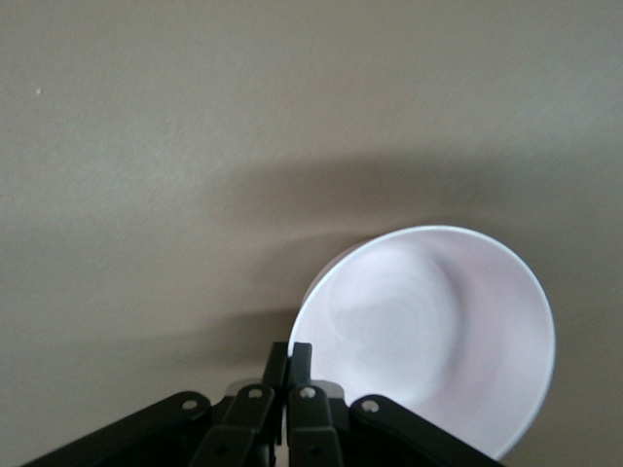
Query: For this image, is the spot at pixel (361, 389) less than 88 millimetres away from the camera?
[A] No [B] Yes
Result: A
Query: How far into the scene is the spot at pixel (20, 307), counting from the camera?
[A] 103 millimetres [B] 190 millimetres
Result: B
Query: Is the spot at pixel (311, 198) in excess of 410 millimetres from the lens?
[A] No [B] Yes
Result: A
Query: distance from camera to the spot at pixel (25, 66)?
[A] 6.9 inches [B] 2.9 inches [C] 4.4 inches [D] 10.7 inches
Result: A
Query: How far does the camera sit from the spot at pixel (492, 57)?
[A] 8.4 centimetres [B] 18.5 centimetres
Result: B
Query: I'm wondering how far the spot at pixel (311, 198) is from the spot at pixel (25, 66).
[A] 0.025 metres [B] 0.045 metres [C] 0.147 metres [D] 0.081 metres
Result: C
